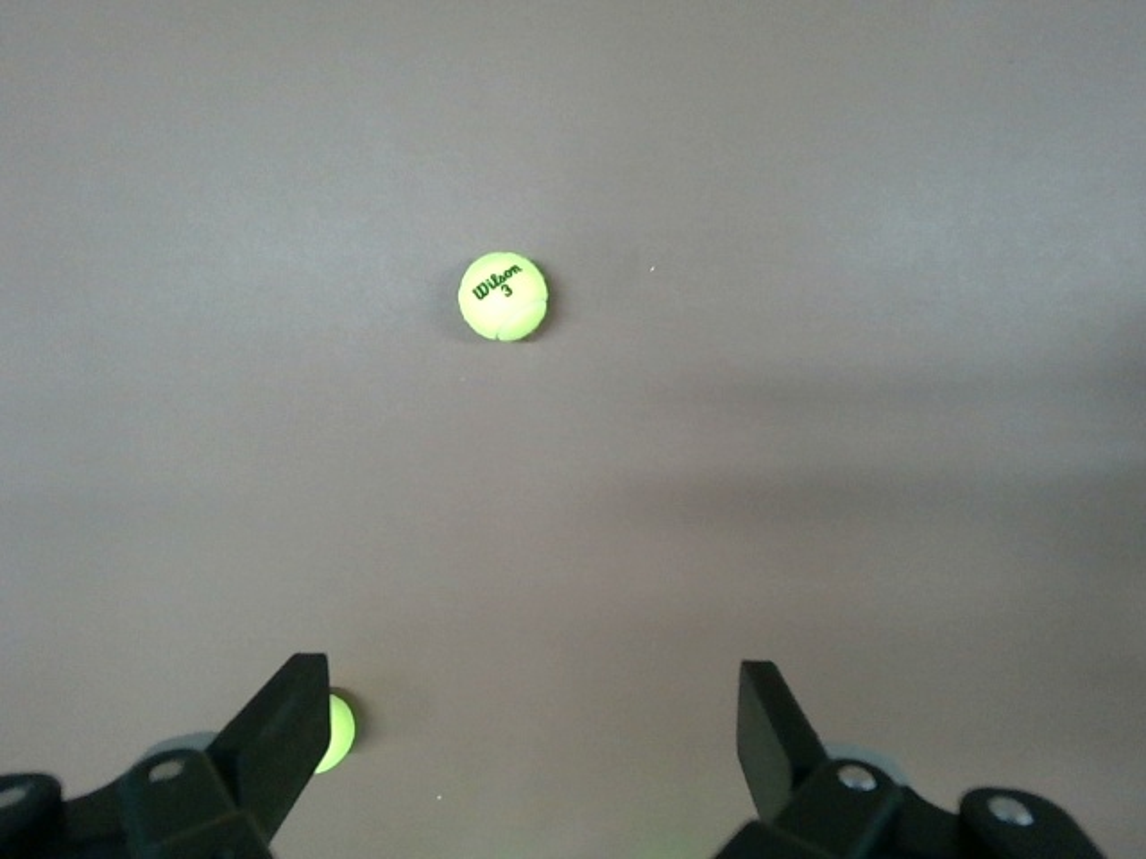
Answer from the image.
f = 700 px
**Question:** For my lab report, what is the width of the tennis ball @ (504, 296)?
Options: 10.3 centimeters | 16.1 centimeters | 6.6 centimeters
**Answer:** 6.6 centimeters

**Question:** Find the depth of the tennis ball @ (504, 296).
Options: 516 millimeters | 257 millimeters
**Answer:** 516 millimeters

